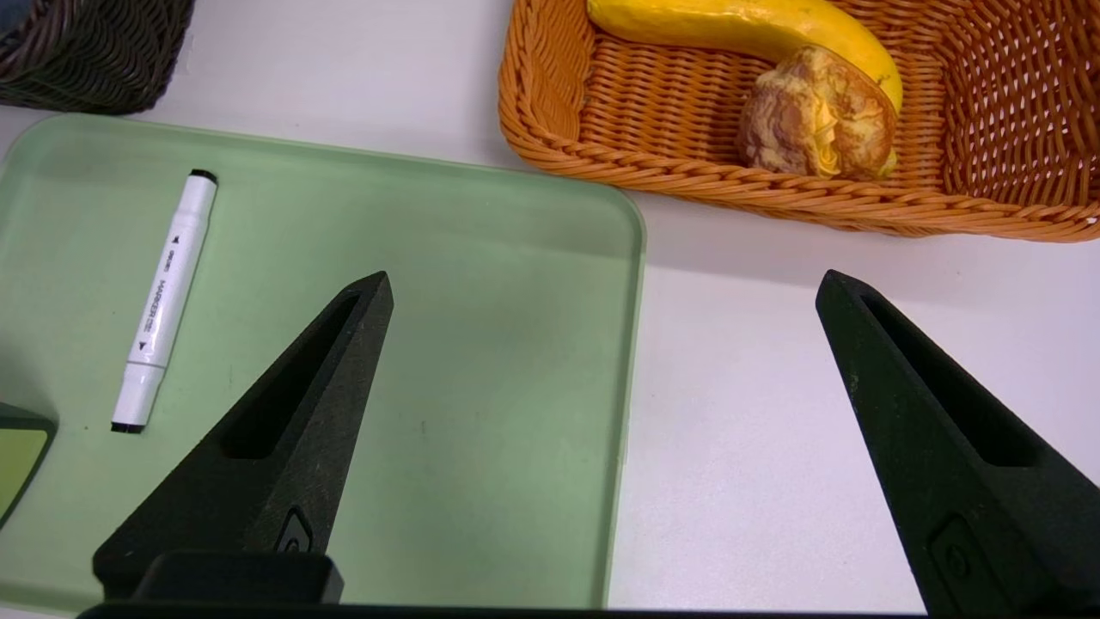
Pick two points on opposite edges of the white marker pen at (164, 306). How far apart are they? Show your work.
Physical size ≈ 15.1 cm
Edges: (125, 431), (207, 172)
Size in pixels = √((207 − 125)² + (431 − 172)²) = 272 px
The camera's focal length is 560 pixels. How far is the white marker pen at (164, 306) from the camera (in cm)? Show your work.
Depth = focal length × physical size / size in pixels = 560 × 15.1 / 272 = 31.1 cm
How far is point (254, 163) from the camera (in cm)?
34.5
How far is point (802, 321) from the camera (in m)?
0.329
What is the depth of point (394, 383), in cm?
31.2
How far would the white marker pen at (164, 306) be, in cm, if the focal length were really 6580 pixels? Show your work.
Depth = focal length × physical size / size in pixels = 6580 × 15.1 / 272 = 365.3 cm
